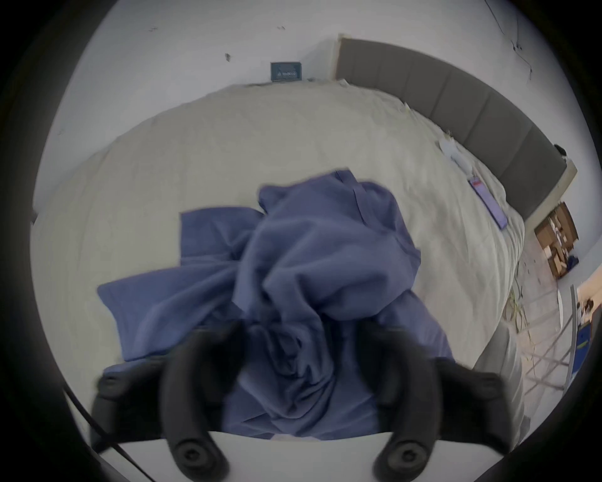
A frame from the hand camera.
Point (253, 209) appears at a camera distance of 0.210 meters.
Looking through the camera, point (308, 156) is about 0.277 meters away.
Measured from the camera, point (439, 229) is 0.231 meters away.
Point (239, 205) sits 0.215 meters from the camera.
